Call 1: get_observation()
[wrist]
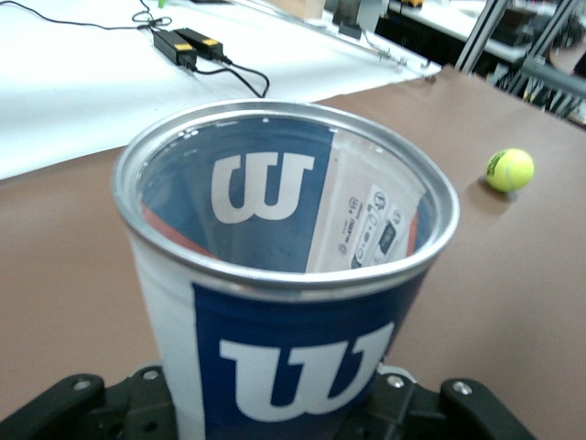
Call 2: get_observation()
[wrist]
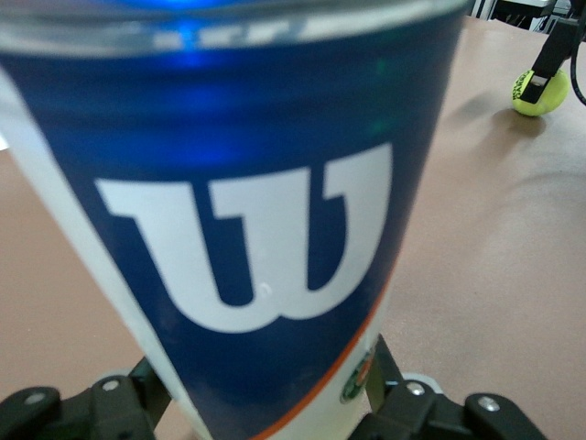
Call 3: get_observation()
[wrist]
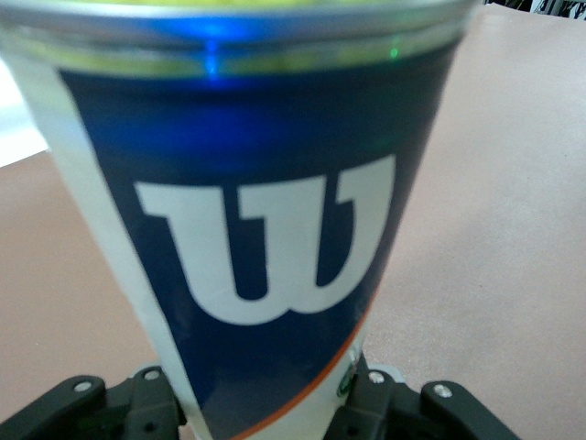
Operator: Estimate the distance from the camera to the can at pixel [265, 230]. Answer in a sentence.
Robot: Along the camera's viewing axis, the can at pixel [265, 230] is 2.8 inches out.
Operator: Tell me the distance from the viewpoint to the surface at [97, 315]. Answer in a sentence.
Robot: In camera coordinates, the surface at [97, 315] has a depth of 9.7 inches.
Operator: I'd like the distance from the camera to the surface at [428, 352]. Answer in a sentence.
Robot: From where the picture was taken, the surface at [428, 352] is about 8.9 inches away.
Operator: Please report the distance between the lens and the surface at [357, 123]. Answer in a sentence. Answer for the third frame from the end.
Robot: As far as I can tell, the surface at [357, 123] is 4.5 inches from the camera.
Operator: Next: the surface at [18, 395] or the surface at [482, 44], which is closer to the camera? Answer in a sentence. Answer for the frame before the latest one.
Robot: Weighing the surface at [18, 395] against the surface at [482, 44] for camera distance, the nearer is the surface at [18, 395].
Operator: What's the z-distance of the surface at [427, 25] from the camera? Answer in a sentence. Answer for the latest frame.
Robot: The surface at [427, 25] has a depth from the camera of 2.9 inches.
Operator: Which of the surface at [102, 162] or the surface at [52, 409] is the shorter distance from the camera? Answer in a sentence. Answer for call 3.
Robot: Between the surface at [102, 162] and the surface at [52, 409], the one that comes first in depth is the surface at [102, 162].
